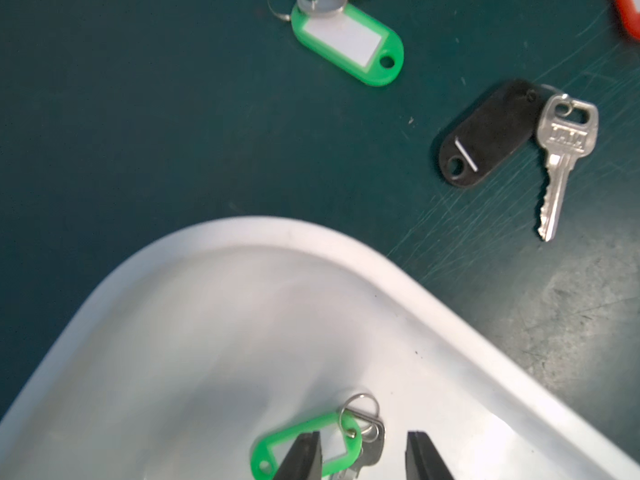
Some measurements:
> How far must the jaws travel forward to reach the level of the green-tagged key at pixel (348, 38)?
7.8 cm
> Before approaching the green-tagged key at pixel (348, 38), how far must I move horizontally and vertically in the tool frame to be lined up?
left 0.6 cm; up 10.6 cm
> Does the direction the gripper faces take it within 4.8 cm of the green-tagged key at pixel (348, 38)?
no
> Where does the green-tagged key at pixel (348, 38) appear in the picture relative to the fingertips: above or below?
above
